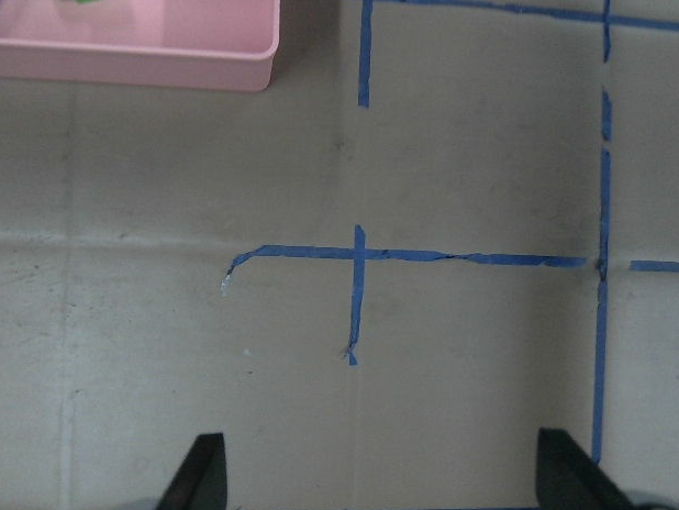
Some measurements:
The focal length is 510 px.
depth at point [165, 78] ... 16.5 inches
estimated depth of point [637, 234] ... 19.5 inches
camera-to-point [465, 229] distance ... 18.8 inches
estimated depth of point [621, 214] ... 19.5 inches
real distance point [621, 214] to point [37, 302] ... 21.3 inches
